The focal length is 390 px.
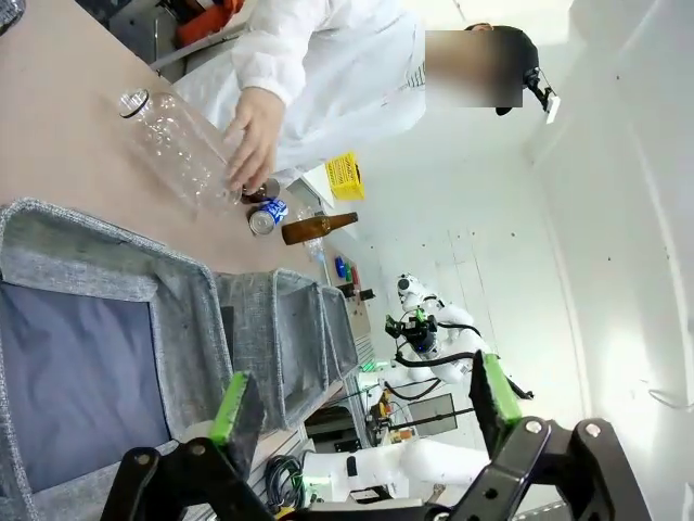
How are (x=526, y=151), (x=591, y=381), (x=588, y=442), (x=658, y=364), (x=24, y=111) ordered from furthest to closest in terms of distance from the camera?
1. (x=526, y=151)
2. (x=591, y=381)
3. (x=658, y=364)
4. (x=24, y=111)
5. (x=588, y=442)

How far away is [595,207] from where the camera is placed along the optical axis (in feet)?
8.470

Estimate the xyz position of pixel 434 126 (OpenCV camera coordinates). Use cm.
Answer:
(74.5, -119.3, 313.1)

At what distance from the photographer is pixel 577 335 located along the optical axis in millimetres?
3494

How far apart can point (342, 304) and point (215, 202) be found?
59.3 centimetres

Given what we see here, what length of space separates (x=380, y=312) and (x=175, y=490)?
4044 mm

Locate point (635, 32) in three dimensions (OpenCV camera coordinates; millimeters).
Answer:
(1537, -1248, 1382)

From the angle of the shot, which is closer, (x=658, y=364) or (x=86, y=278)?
(x=86, y=278)

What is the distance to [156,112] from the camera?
1.570 ft

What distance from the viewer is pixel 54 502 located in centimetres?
19.5

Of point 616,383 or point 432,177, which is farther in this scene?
point 432,177

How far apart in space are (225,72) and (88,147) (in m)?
0.487

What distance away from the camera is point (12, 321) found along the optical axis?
0.214 m

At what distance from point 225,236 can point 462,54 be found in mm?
668

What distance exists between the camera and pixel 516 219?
378.2 centimetres

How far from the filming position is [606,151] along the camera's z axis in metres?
2.184

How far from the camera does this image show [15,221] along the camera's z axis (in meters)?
0.207

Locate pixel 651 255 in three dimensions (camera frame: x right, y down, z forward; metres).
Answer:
(1.933, -0.074, 1.957)

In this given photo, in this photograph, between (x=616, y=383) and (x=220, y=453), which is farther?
(x=616, y=383)

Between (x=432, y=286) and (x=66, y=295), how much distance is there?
387.1cm

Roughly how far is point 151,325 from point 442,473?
814 mm

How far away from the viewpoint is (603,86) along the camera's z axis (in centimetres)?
193.7

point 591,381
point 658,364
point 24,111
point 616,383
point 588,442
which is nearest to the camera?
point 588,442
